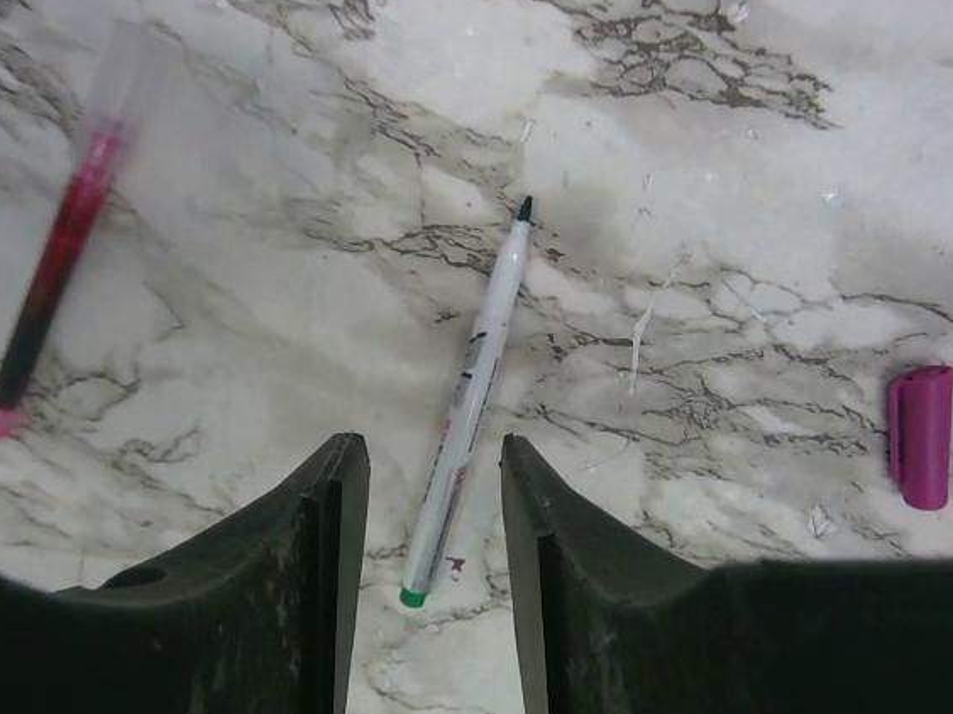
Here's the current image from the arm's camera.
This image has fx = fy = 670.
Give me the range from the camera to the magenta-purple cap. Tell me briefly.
Close to 18.0 cm.

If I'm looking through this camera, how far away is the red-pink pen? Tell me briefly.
Around 18.6 cm.

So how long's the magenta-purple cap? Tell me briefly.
Maybe 4.1 cm.

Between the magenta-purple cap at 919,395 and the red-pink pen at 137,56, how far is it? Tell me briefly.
approx 23.8 cm

